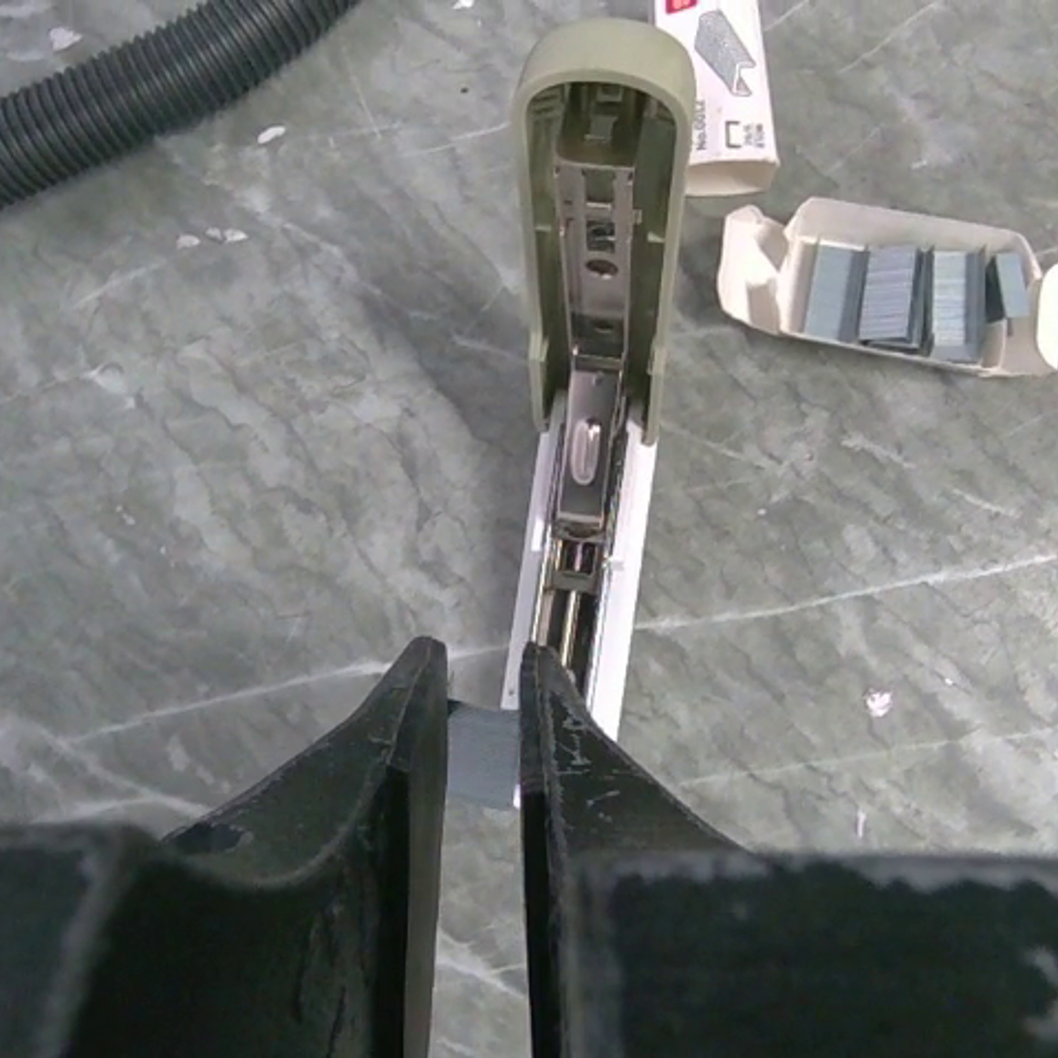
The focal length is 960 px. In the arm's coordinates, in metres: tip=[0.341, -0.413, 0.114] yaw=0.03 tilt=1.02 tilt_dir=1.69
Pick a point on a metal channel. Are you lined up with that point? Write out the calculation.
Metal channel: at (578, 552)
Going straight down, the gripper lands at: (561, 649)
Gap right in the image ~ 0.007 m
Gap up in the image ~ 0.023 m
Image right, in the arm's axes = (cos(yaw), sin(yaw)) = (cos(0.03), sin(0.03)) = (1.000, 0.030)
Image up, in the arm's axes = (-sin(yaw), cos(yaw)) = (-0.030, 1.000)
Move = gap right * image right + gap up * image up = 0.007 * (1.000, 0.030) + 0.023 * (-0.030, 1.000) = (0.006, 0.023) m
New position = tip + move = (0.341, -0.413) + (0.006, 0.023) = (0.347, -0.390) m
Length of the move = sqrt(0.006**2 + 0.023**2) = 0.024 m
Lined up (within 0.02 m)? 0.024 >= 0.02, so no
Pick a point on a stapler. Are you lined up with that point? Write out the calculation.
Stapler: at (602, 243)
Going straight down, the gripper lands at: (561, 649)
Gap right in the image ~ 0.015 m
Gap up in the image ~ 0.073 m
Image right, in the arm's axes = (cos(yaw), sin(yaw)) = (cos(0.03), sin(0.03)) = (1.000, 0.030)
Image up, in the arm's axes = (-sin(yaw), cos(yaw)) = (-0.030, 1.000)
Move = gap right * image right + gap up * image up = 0.015 * (1.000, 0.030) + 0.073 * (-0.030, 1.000) = (0.013, 0.073) m
New position = tip + move = (0.341, -0.413) + (0.013, 0.073) = (0.354, -0.340) m
Length of the move = sqrt(0.013**2 + 0.073**2) = 0.074 m
Lined up (within 0.02 m)? 0.074 >= 0.02, so no
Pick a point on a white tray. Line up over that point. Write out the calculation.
White tray: at (895, 287)
Going straight down, the gripper lands at: (561, 649)
Gap right in the image ~ 0.085 m
Gap up in the image ~ 0.090 m
Image right, in the arm's axes = (cos(yaw), sin(yaw)) = (cos(0.03), sin(0.03)) = (1.000, 0.030)
Image up, in the arm's axes = (-sin(yaw), cos(yaw)) = (-0.030, 1.000)
Move = gap right * image right + gap up * image up = 0.085 * (1.000, 0.030) + 0.090 * (-0.030, 1.000) = (0.082, 0.093) m
New position = tip + move = (0.341, -0.413) + (0.082, 0.093) = (0.423, -0.320) m
Length of the move = sqrt(0.082**2 + 0.093**2) = 0.124 m
Lined up already (within 0.02 m)? 0.124 >= 0.02, so no
